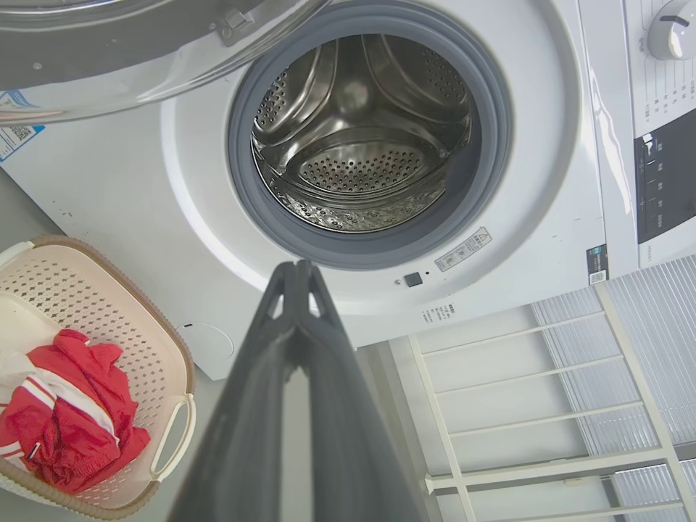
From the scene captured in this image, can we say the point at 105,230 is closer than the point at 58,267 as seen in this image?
No

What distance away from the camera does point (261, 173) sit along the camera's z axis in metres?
0.476

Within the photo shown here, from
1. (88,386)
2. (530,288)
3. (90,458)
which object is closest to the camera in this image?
(90,458)

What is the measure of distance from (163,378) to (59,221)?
0.951 ft

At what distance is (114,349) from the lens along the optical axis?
489 mm

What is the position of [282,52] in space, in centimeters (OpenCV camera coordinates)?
(-7.1, -22.6, 37.1)

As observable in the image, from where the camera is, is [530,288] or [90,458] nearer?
[90,458]

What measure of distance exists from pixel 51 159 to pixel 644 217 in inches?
30.82

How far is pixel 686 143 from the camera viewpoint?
43.5 cm

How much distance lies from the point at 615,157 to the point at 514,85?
150 mm

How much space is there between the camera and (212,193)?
0.475m

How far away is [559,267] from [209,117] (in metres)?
0.506

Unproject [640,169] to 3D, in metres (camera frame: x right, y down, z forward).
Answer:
(0.342, -0.108, 0.443)

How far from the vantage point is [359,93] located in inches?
29.64

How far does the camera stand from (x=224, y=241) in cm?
51.7

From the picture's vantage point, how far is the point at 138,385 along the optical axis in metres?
0.510

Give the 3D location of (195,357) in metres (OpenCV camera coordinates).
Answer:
(-0.300, 0.190, 0.670)

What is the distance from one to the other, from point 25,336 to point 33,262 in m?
0.121

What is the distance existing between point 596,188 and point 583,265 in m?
0.118

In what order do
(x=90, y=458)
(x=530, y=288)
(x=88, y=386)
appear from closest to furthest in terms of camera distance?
(x=90, y=458), (x=88, y=386), (x=530, y=288)

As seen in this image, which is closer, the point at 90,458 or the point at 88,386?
the point at 90,458

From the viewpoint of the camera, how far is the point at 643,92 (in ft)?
1.291

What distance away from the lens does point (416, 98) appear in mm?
725
